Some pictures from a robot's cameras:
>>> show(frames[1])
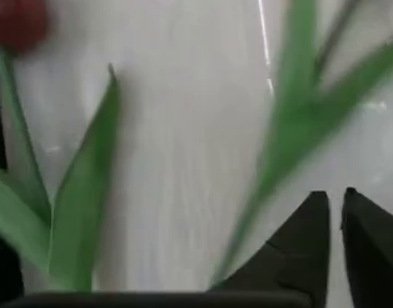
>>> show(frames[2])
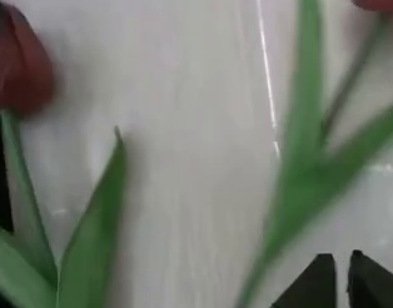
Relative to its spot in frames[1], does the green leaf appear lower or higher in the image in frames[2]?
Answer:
Lower.
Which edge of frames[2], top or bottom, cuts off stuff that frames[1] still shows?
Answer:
Bottom.
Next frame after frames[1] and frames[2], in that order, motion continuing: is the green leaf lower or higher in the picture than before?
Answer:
Lower.
